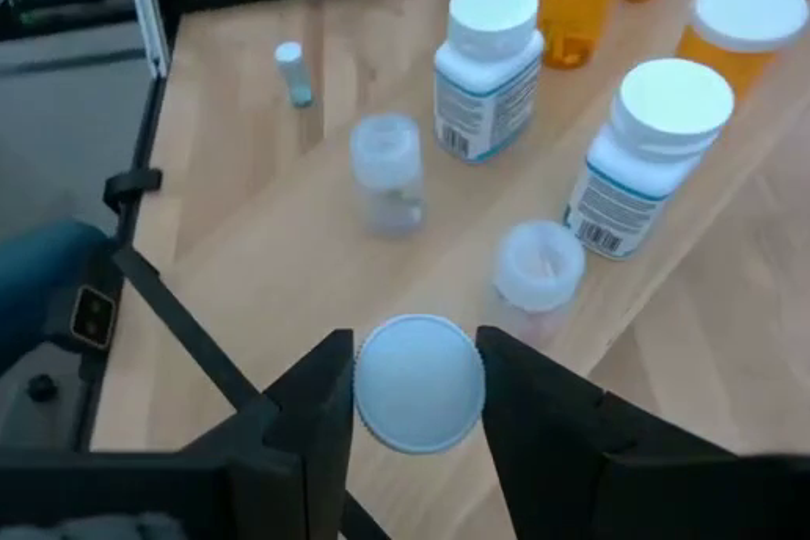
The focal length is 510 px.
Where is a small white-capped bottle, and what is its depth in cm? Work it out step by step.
Pixel: (386, 165)
Edge pixels: (354, 176), (421, 171)
Size in the image = sqrt((421 - 354)^2 + (176 - 171)^2) = 67 px
True size: about 3.0 cm
Depth = focal length * true size / size in the image = 510 * 3.0 / 67 = 22.8 cm
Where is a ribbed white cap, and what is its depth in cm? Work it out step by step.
Pixel: (495, 3)
Edge pixels: (448, 14), (536, 20)
Size in the image = sqrt((536 - 448)^2 + (20 - 14)^2) = 88 px
True size: about 3.8 cm
Depth = focal length * true size / size in the image = 510 * 3.8 / 88 = 22.0 cm
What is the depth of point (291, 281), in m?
0.261
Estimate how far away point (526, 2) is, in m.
0.220
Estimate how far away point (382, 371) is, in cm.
9.0
